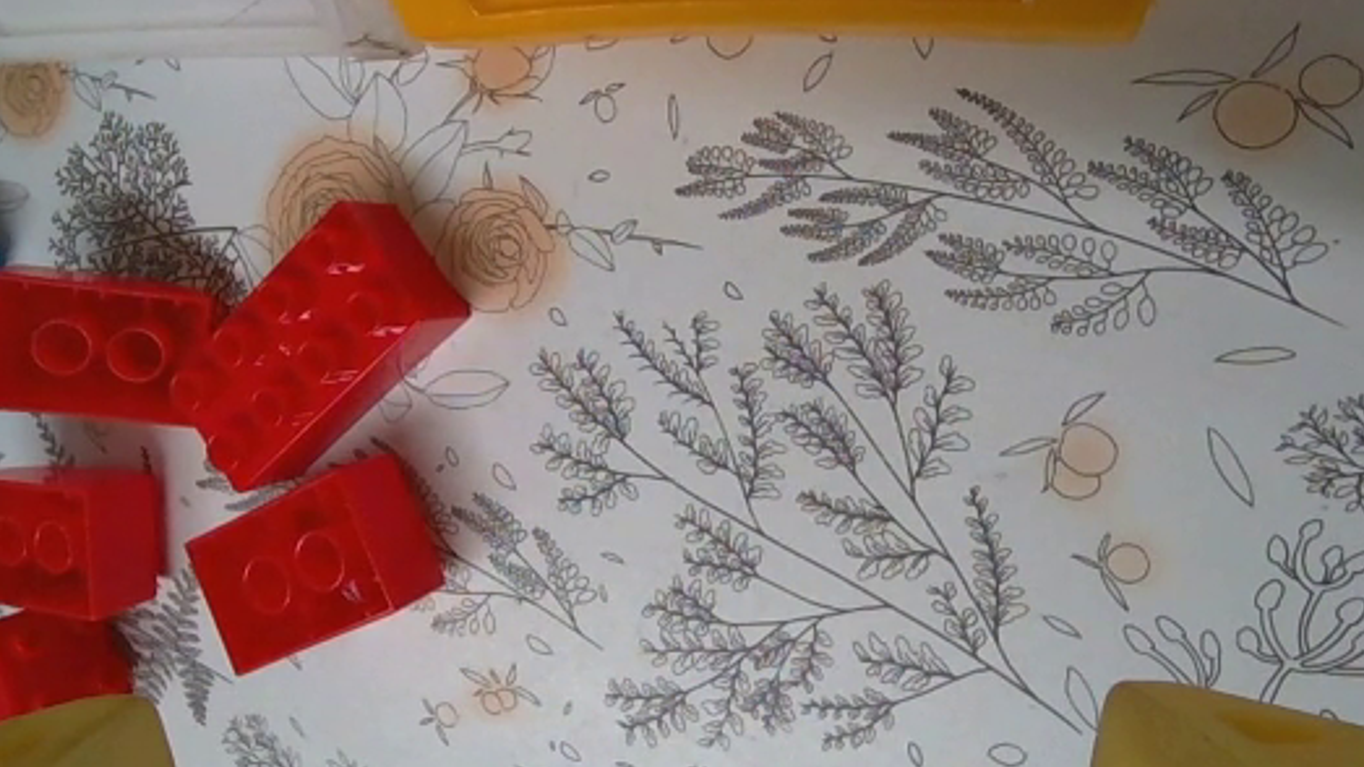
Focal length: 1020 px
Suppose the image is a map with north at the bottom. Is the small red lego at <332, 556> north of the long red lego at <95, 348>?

Yes

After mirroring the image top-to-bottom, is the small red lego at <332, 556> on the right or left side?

Left

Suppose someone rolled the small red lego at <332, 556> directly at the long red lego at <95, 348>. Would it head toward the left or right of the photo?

Left

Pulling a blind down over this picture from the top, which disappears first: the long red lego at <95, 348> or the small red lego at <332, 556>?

The long red lego

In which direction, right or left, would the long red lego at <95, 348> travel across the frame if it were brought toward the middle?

Right

